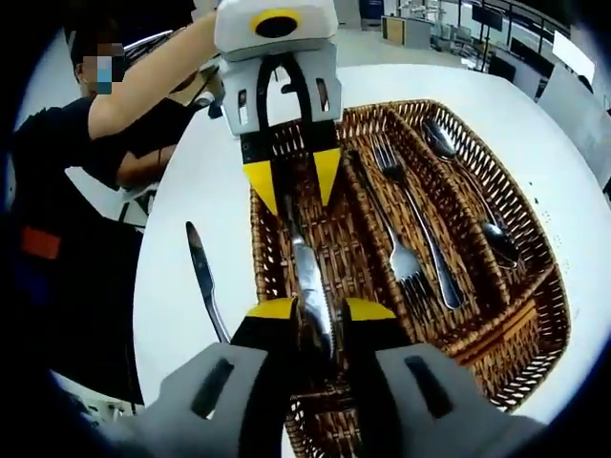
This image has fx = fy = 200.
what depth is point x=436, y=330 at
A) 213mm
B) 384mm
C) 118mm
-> C
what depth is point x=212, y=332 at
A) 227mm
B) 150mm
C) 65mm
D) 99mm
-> B
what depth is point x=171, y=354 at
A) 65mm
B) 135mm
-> B
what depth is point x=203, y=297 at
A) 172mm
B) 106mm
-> A
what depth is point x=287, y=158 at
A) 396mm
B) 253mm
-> B
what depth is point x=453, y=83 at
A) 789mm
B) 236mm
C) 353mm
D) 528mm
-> C
